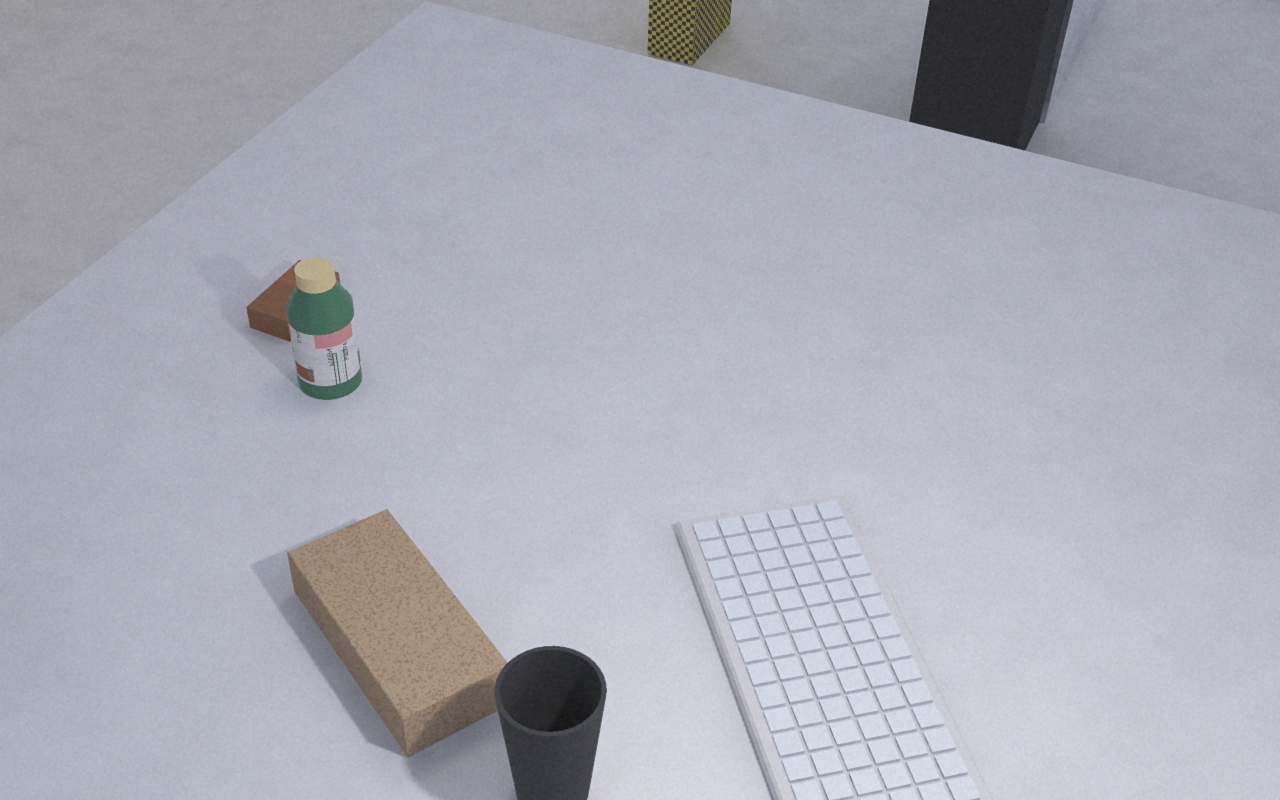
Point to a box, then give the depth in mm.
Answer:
(398, 630), 976 mm

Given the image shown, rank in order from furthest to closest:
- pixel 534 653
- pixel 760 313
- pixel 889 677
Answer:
1. pixel 760 313
2. pixel 889 677
3. pixel 534 653

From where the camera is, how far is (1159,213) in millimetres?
1441

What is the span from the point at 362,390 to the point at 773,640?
1.356ft

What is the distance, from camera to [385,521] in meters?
1.049

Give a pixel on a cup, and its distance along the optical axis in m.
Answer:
(551, 705), 0.920 m

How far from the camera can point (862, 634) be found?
1.016 metres

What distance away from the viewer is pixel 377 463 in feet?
3.780

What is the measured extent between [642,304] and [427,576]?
15.35 inches

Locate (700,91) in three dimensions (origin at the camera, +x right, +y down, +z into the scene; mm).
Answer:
(64, -328, 1591)

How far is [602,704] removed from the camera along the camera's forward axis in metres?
0.864

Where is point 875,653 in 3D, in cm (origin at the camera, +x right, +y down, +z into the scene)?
(15.8, 17.0, 100.4)

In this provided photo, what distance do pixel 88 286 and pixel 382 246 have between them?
0.257 meters

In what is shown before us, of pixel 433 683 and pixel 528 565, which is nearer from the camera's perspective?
pixel 433 683

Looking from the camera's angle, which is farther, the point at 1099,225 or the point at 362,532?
the point at 1099,225

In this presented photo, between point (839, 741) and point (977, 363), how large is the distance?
42.9 cm

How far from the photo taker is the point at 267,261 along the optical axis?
1343mm

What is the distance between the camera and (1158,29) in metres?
3.114

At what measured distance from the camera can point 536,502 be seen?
112.5 centimetres
